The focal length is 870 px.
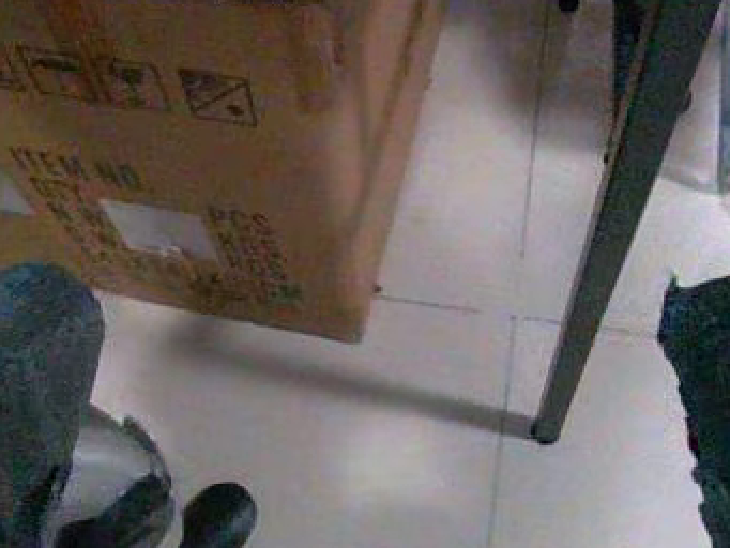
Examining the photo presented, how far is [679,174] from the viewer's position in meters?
0.947

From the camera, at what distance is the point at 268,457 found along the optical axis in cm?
86.2

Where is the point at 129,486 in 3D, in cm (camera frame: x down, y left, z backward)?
(13.8, 15.4, -56.0)

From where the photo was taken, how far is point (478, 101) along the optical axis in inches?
39.32

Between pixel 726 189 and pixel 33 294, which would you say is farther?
pixel 726 189

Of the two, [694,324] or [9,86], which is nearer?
[694,324]

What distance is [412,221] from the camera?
0.945m

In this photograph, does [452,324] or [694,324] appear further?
[452,324]

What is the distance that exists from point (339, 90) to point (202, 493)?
1.482 ft

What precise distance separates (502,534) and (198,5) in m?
0.558

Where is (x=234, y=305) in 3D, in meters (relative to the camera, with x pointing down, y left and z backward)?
(0.032, 0.137, -0.893)

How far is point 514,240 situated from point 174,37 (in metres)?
0.492

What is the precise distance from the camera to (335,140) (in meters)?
0.606

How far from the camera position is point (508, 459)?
33.36 inches

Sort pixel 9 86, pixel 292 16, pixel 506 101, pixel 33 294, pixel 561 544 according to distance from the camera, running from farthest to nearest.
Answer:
pixel 506 101 > pixel 561 544 > pixel 9 86 > pixel 292 16 > pixel 33 294

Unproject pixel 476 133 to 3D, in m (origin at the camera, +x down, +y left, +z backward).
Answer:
(-0.159, -0.124, -0.981)

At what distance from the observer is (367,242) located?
0.809 m

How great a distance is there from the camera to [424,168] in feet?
3.178

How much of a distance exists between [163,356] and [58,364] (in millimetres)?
849

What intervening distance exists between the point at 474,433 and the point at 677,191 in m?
0.344

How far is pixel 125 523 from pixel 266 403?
0.326 meters

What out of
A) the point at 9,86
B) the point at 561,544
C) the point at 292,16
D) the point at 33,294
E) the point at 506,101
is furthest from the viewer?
the point at 506,101

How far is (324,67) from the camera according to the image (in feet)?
1.772
